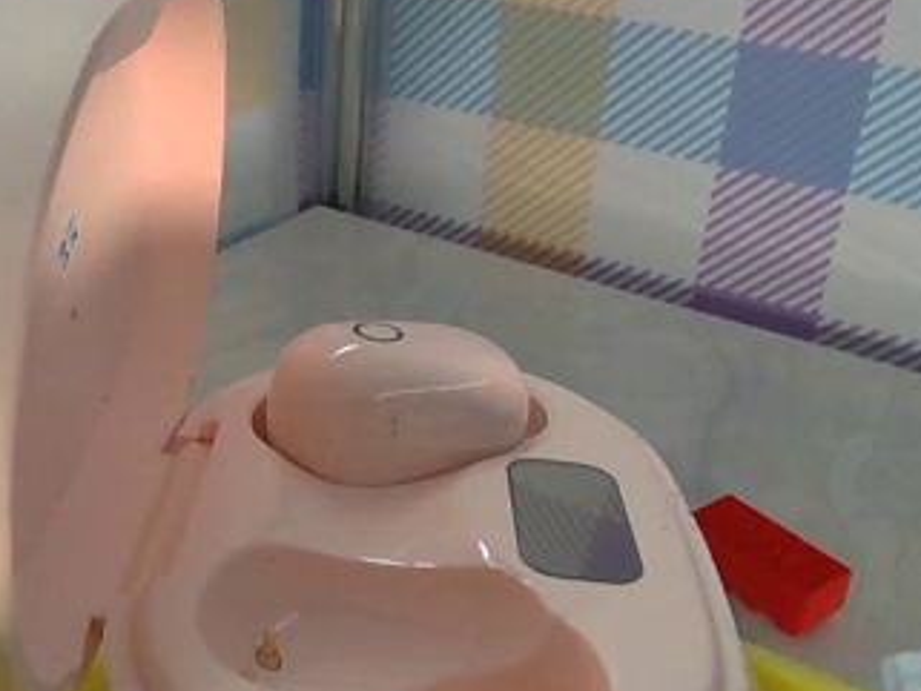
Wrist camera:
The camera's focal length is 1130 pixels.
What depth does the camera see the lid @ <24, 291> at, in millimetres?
52 millimetres
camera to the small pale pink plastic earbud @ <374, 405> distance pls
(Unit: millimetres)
83 millimetres
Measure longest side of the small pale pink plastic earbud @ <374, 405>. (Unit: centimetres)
2.0 centimetres
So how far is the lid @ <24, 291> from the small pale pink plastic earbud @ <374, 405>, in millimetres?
35 millimetres
